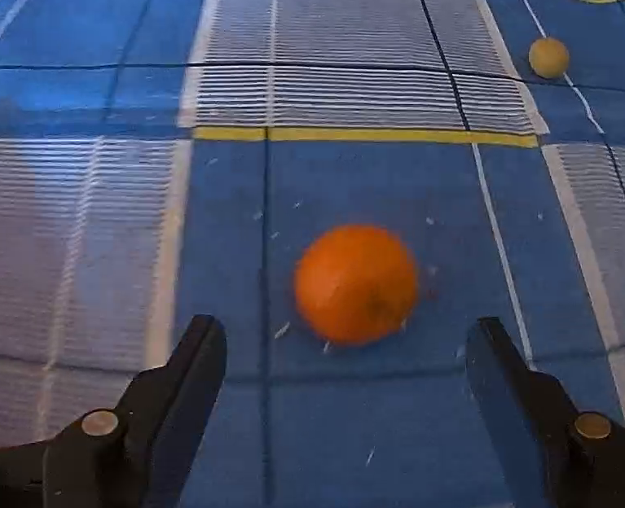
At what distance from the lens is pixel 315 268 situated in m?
0.156

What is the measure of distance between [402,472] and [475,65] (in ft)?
0.693

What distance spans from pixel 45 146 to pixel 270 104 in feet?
0.362

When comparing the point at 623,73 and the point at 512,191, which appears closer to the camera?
the point at 512,191

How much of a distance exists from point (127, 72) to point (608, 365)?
26.1 cm

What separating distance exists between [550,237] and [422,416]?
0.321ft

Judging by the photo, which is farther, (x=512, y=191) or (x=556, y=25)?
(x=556, y=25)

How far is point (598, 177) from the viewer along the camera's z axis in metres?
0.216

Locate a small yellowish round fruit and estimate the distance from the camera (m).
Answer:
[548, 55], 0.242 m

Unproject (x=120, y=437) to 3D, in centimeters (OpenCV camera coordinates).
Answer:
(-3.2, 3.1, 7.5)

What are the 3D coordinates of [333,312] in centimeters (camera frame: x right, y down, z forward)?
(0.6, 1.8, 15.2)

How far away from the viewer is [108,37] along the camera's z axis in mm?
248

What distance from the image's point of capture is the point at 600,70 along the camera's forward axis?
262 millimetres

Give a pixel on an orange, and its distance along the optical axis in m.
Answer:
[357, 283], 0.151 m

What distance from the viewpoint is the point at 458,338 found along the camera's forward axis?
17.7 centimetres

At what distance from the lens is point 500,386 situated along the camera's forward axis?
90 mm

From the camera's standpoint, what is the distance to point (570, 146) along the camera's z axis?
0.225 meters

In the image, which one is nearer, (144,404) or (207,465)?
(144,404)

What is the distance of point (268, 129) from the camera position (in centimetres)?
22.1
